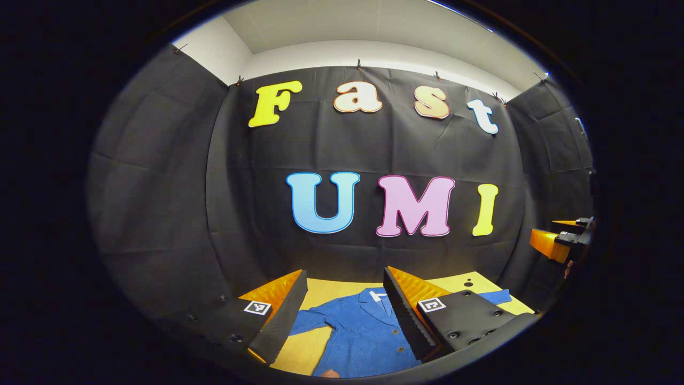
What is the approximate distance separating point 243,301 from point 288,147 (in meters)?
0.81

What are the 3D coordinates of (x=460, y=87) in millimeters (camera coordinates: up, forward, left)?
(786, 664, -755)

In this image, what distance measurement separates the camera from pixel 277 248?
2.728 ft

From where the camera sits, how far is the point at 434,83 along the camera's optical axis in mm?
711

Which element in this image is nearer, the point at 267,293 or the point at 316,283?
the point at 267,293

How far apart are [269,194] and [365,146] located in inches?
21.39

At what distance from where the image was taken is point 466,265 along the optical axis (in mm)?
714

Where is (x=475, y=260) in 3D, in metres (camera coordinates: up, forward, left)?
(-0.424, 0.704, -0.786)

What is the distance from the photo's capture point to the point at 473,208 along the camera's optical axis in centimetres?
68.8

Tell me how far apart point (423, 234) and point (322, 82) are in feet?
3.55

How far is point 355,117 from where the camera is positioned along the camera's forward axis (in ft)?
2.53

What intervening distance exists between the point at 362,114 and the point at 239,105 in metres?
0.77

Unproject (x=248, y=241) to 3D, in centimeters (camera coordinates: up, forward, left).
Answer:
(-28.6, 81.4, 51.6)

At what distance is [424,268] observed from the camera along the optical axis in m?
0.73

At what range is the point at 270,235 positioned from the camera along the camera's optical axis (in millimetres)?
828

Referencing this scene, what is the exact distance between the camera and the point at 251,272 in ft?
2.57

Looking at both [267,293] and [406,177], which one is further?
[406,177]

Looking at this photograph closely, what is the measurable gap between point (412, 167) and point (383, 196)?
0.21m

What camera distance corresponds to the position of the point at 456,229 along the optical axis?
707 millimetres

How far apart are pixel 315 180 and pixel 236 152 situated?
49.9 cm
